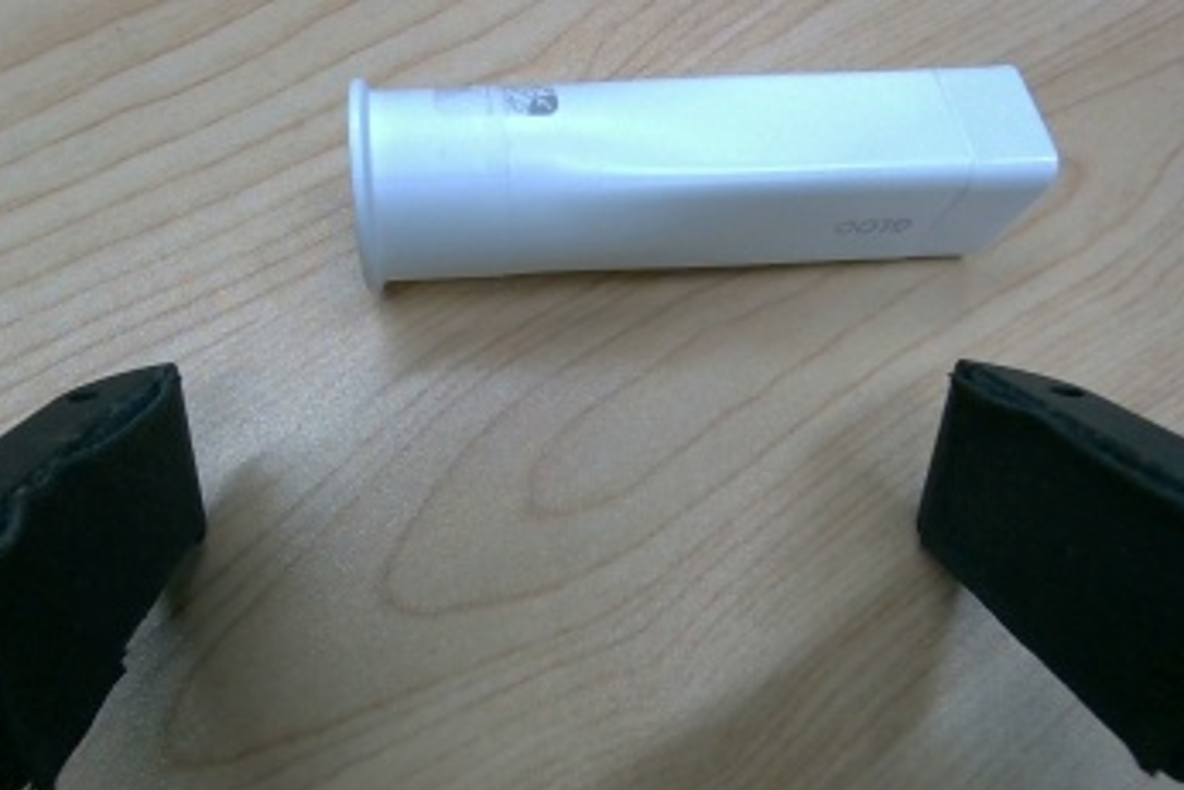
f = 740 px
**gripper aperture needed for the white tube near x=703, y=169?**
About 2.3 cm across.

